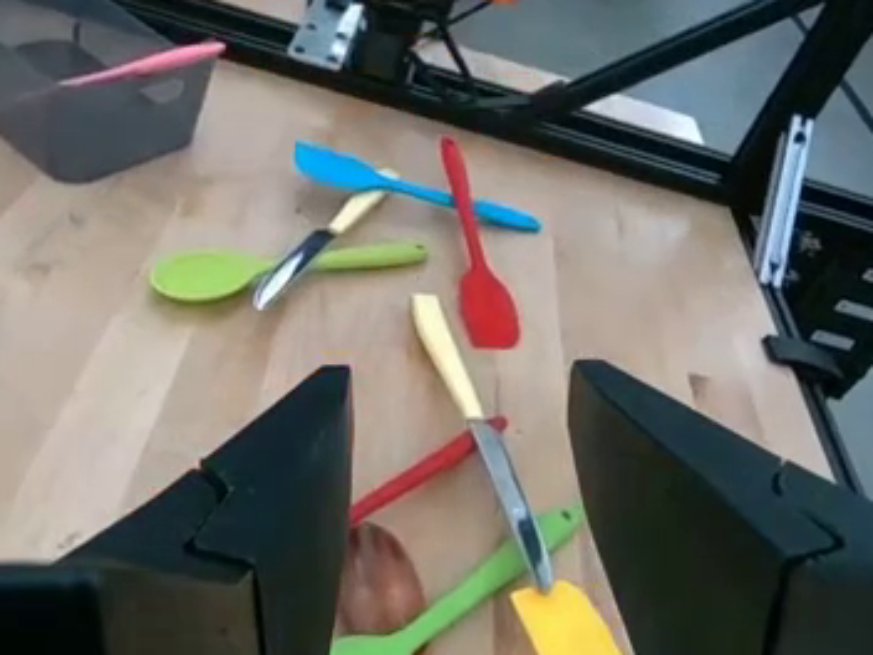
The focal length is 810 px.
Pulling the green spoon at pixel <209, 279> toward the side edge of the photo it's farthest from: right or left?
right
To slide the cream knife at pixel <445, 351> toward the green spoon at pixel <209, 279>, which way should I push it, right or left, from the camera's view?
left
